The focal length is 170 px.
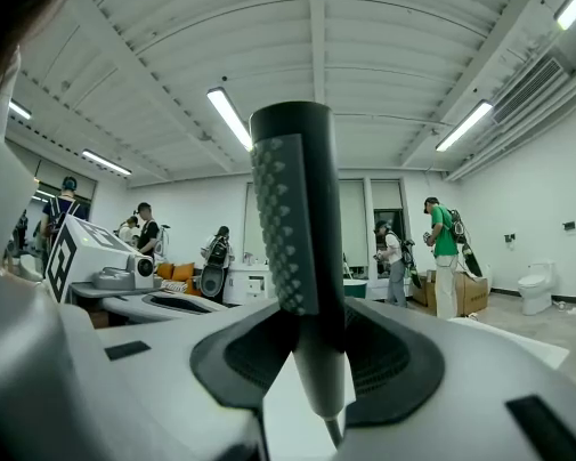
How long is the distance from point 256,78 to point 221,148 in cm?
179.0

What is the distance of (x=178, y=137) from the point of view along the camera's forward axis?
268.5 cm

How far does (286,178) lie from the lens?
0.058m

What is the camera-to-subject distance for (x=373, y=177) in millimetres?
3320

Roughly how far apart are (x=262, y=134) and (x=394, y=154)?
387.0 centimetres

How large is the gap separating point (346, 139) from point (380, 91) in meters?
1.116

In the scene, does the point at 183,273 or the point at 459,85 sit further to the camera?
the point at 183,273

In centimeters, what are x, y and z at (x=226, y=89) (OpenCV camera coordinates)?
(-84.4, -171.5, 173.6)

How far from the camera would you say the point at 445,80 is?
1.045 m

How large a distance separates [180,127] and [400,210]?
439.5 centimetres

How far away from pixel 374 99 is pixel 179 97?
8.615 ft

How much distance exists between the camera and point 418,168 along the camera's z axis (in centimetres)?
288.3

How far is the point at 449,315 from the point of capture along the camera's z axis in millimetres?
1289

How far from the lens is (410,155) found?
2533 mm

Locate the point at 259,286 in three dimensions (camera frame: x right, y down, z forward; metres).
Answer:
(-0.502, 0.970, 2.951)

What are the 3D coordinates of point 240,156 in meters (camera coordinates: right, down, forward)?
(-1.042, -1.514, 3.420)

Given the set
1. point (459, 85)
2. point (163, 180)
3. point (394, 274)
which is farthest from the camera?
point (163, 180)

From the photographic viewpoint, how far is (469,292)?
156.5 cm

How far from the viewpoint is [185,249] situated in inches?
154.13

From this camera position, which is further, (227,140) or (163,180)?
(163,180)

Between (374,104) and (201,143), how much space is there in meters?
2.778

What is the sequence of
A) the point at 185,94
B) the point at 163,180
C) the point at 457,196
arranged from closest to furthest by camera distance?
the point at 185,94
the point at 457,196
the point at 163,180

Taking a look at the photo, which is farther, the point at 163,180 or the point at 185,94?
the point at 163,180
